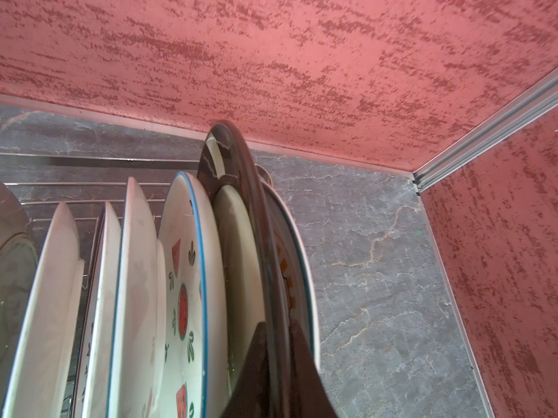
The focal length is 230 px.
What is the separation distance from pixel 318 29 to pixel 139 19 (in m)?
0.205

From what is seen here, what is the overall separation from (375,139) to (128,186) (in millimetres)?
433

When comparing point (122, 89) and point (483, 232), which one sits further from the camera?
point (483, 232)

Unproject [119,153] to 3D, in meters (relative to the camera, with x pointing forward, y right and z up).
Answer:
(0.335, -0.233, 0.077)

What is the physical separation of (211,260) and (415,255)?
1.413 ft

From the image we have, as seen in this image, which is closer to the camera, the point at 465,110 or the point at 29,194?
the point at 29,194

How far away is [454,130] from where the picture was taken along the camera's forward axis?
448mm

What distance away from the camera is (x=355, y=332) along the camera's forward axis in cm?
34.1

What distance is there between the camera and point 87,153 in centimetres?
32.1

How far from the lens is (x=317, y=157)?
0.459 meters

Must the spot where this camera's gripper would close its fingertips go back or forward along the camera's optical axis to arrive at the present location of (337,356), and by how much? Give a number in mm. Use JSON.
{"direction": "forward", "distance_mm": 224}

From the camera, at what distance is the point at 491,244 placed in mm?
434

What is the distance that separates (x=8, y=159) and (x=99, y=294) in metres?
0.324

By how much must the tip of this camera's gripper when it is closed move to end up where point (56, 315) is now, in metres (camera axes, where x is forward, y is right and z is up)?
(0.027, -0.114, -0.004)

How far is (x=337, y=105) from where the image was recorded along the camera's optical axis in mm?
375

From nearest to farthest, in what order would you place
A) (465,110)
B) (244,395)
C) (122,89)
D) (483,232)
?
(244,395) < (122,89) < (465,110) < (483,232)

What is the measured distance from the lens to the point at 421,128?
1.424ft

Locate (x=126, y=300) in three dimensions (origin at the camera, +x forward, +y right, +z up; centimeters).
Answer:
(9.9, -6.4, -3.6)

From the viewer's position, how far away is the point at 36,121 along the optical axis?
0.316 metres

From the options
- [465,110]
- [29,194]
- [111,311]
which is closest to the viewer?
[111,311]

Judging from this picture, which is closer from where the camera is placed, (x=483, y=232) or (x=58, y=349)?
(x=58, y=349)

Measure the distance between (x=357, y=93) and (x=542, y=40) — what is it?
23.0 centimetres

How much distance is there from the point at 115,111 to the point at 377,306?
0.505 m

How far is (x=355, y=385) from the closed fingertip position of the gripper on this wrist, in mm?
291

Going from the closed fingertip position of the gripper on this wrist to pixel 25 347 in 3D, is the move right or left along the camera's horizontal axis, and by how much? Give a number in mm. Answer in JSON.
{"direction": "left", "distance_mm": 106}

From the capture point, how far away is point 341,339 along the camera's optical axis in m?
0.331

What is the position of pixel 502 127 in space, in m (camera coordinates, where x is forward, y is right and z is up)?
(0.404, 0.379, 0.130)
